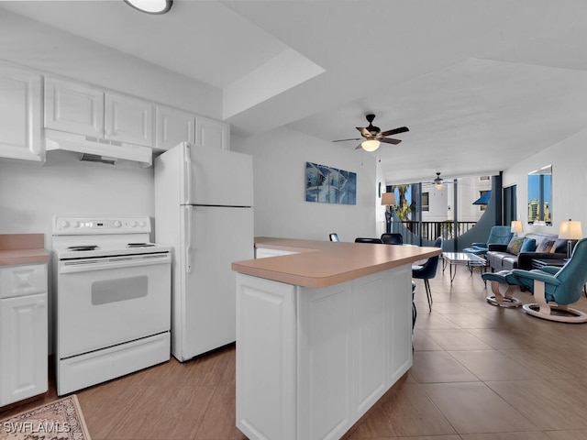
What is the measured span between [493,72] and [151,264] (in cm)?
362

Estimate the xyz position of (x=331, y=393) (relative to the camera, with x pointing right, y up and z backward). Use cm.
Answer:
(18, -82, -138)

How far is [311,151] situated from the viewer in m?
4.79

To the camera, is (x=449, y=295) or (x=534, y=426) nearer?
(x=534, y=426)

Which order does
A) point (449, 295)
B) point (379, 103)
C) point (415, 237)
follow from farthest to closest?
point (415, 237), point (449, 295), point (379, 103)

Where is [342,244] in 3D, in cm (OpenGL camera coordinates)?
(47, -23, -279)

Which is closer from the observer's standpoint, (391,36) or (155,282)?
(391,36)

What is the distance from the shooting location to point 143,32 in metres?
2.18

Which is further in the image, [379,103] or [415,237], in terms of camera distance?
[415,237]

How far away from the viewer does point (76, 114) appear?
7.15 feet

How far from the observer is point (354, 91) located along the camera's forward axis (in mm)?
2465

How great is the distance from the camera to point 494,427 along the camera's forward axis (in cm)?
159

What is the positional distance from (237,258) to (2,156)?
1.74 m

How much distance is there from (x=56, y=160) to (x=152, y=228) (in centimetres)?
89

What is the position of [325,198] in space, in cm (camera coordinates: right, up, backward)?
(54, 37, -502)

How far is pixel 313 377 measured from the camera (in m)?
1.28

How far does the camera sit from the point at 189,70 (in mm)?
2691

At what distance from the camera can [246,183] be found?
266 centimetres

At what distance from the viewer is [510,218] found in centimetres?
786

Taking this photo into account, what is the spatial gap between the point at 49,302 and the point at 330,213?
3.95 m

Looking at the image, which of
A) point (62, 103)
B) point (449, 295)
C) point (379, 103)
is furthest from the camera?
point (449, 295)

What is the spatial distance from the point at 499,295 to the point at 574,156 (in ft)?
9.96

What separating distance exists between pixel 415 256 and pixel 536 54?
176cm
